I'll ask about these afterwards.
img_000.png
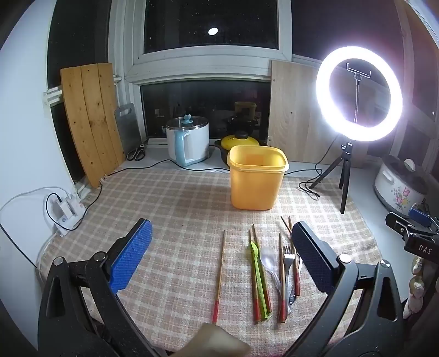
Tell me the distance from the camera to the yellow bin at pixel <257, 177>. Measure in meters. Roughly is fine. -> 0.37 meters
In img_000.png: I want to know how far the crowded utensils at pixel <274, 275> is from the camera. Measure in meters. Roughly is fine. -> 0.28 meters
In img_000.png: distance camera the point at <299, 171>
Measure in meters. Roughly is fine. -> 0.62 meters
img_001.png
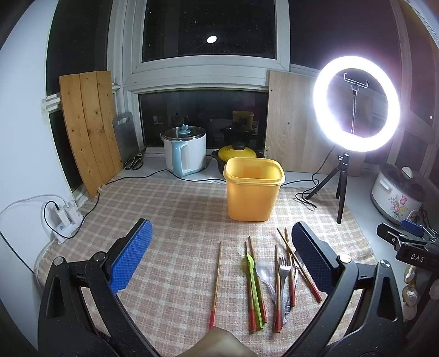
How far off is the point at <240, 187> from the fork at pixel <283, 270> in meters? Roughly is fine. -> 0.21 meters
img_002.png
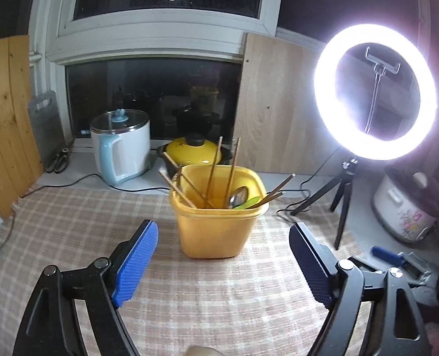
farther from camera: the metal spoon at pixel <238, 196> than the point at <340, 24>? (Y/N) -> N
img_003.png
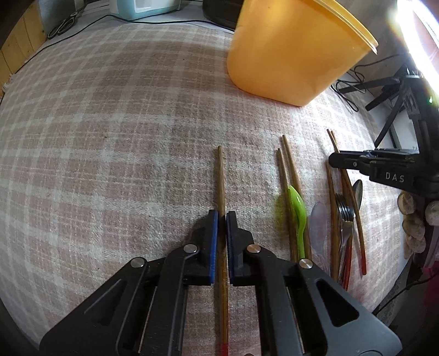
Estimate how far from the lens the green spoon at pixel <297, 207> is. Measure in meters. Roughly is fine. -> 0.13 meters
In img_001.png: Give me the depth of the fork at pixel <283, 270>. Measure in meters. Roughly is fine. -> 0.29 meters
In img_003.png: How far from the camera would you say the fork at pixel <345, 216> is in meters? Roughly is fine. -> 0.15 meters
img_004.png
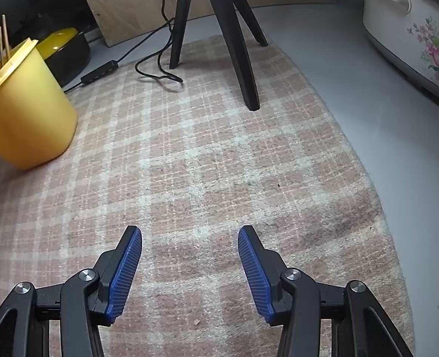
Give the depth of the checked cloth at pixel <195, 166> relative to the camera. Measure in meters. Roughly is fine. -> 0.21 meters
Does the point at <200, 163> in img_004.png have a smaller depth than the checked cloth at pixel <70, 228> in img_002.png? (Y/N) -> Y
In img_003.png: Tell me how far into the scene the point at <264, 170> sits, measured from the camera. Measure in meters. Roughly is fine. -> 0.15 meters
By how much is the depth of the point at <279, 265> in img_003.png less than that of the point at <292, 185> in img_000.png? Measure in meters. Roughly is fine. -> 0.47 meters
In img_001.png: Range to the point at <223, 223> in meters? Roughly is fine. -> 0.43 meters
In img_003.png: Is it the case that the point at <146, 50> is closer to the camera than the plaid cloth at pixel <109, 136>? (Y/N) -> N
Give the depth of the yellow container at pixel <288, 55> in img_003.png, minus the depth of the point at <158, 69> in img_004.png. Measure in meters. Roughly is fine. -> -0.18 meters
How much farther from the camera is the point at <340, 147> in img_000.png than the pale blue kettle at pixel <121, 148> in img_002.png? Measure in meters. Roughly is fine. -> 0.19 meters
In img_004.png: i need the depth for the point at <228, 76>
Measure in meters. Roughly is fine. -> 0.26 meters
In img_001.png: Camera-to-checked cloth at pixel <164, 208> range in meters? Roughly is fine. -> 0.47 meters
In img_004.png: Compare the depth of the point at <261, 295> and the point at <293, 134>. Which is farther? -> the point at <293, 134>
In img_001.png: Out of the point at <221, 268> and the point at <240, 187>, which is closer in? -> the point at <221, 268>
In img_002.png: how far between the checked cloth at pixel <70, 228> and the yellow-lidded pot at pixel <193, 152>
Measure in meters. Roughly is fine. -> 0.34 meters
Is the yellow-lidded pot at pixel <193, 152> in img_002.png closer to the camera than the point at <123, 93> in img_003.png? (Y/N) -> N
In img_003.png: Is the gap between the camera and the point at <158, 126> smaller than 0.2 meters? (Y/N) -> Y
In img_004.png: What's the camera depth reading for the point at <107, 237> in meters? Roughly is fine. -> 0.18 meters
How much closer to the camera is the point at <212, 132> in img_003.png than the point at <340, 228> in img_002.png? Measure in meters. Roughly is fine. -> 0.22 meters
